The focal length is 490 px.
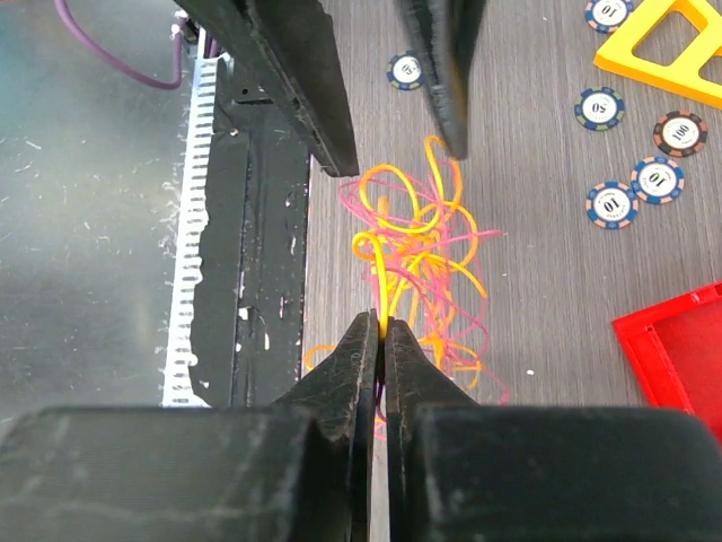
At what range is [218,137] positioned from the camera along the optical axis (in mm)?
485

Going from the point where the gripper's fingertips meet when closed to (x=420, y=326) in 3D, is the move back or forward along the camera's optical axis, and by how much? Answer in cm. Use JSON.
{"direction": "forward", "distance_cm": 25.5}

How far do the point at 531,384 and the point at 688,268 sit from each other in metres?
0.152

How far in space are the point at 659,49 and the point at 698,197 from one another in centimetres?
13.5

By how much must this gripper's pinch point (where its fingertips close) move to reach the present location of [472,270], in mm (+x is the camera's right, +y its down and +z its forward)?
(87, -18, 255)

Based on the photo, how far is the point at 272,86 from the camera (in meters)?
0.157

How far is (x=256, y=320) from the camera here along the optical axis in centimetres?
44.2

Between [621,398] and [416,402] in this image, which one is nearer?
[416,402]

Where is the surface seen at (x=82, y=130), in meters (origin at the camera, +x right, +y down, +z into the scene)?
(-0.291, -0.148, 0.528)

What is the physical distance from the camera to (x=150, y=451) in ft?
0.110

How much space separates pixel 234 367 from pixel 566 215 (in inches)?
12.36

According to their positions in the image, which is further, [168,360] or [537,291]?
[168,360]

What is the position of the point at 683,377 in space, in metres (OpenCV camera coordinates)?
(0.241, 0.080, 0.348)

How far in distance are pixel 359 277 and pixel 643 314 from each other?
0.223 meters

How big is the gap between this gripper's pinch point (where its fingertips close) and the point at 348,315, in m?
0.276

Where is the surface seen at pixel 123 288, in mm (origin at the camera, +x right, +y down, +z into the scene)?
(-226, 17, 479)

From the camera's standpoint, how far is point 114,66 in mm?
532

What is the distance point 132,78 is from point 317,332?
342 mm

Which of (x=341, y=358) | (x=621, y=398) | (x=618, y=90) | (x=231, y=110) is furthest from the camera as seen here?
(x=231, y=110)

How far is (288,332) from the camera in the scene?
0.433m

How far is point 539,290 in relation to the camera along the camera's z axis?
1.272ft

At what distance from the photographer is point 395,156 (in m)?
0.441

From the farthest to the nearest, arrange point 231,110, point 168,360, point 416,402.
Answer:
point 231,110 > point 168,360 > point 416,402

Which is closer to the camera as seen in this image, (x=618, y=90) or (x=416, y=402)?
(x=416, y=402)

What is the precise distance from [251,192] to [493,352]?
10.45 inches

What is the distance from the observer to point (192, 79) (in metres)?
0.508

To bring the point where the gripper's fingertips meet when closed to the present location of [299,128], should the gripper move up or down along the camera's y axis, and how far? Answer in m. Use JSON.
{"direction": "up", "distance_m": 0.066}
